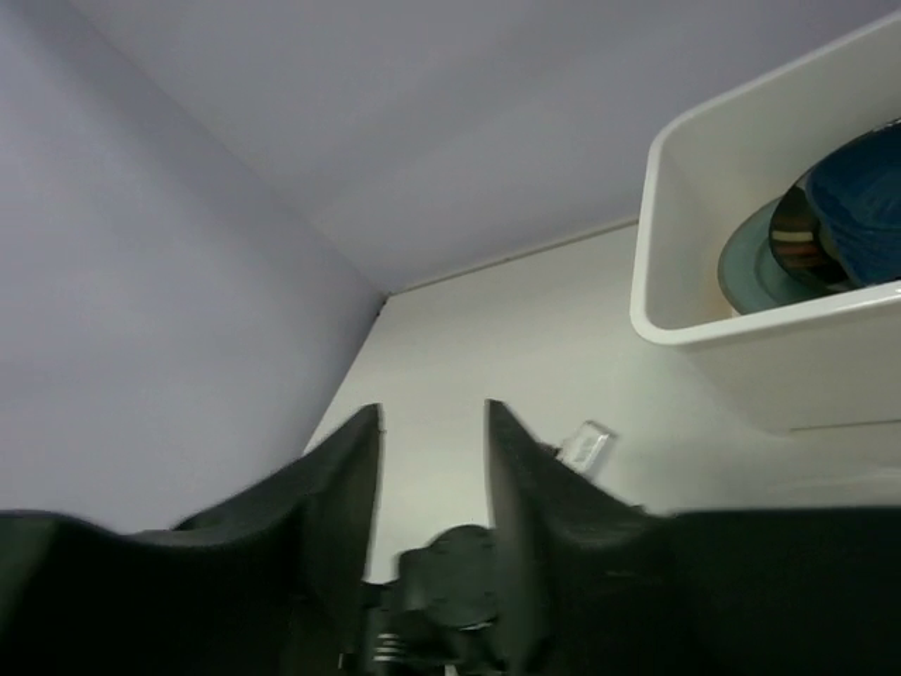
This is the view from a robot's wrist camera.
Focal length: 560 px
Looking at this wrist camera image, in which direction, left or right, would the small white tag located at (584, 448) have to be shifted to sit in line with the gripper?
left
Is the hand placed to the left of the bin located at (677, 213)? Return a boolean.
True
